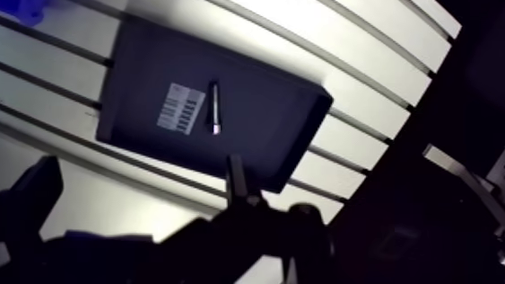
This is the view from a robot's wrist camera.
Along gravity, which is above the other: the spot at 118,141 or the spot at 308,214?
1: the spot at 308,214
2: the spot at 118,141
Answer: 1
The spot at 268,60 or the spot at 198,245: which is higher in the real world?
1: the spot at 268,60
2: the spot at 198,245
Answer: 2
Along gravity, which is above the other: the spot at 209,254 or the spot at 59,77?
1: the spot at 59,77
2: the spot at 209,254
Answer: 2
